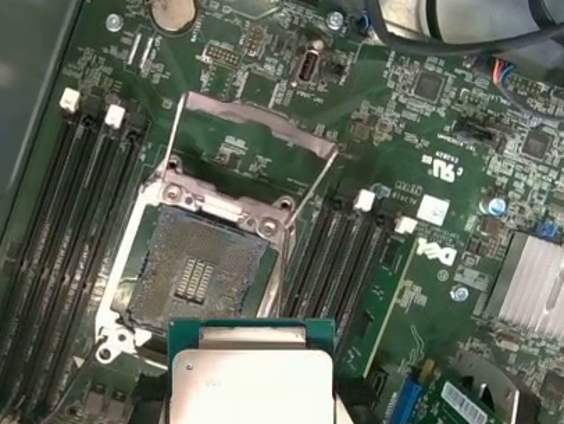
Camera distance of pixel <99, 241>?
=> 24.8cm
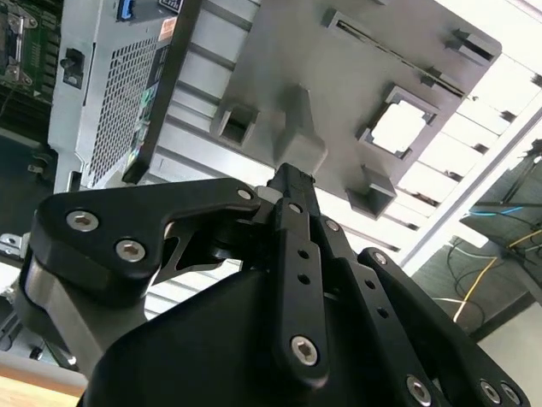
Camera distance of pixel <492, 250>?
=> 142.9cm
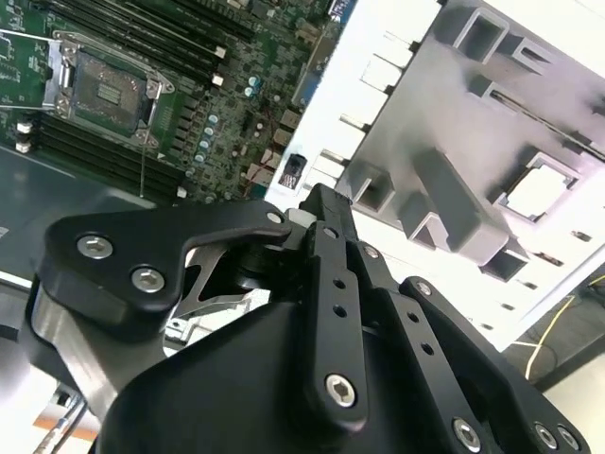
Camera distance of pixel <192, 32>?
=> 29.8cm
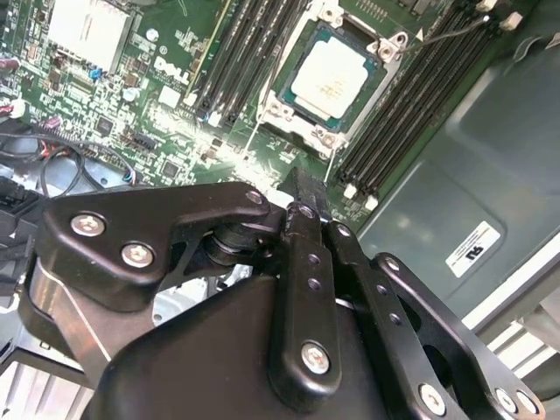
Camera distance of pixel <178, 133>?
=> 27.0cm
